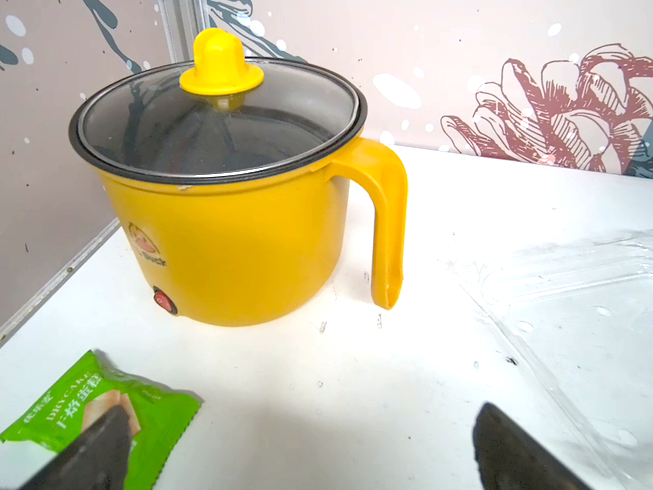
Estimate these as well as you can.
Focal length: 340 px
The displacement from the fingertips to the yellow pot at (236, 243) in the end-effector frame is 3.3 cm left, 0.0 cm up and 9.1 cm forward.
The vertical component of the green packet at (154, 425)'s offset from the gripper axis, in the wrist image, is 8.2 cm down.
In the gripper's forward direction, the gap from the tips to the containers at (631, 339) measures 10.8 cm.
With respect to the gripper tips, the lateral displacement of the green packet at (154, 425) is 7.7 cm left.
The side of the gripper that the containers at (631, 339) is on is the right.
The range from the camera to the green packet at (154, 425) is 18.1 cm.
